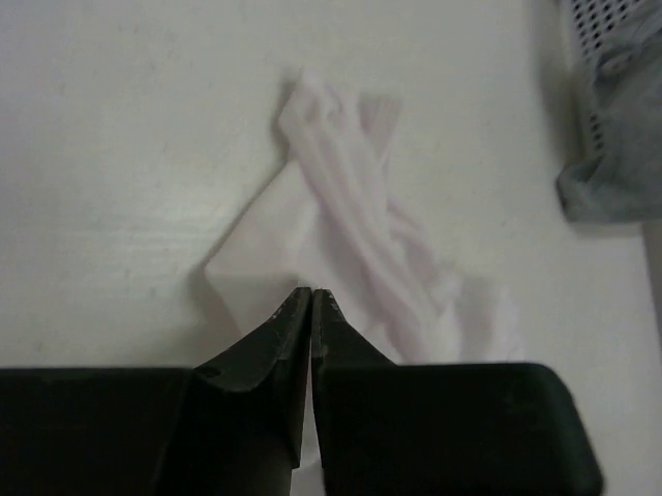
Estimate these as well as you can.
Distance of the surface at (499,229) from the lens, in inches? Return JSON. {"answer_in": 13.1}
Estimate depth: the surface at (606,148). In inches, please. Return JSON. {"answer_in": 15.6}
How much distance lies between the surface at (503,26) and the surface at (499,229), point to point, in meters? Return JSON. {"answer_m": 0.203}
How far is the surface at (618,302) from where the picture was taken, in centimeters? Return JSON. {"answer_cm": 46.1}
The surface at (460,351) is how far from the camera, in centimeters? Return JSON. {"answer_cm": 26.6}
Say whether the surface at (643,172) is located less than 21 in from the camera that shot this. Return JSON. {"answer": true}
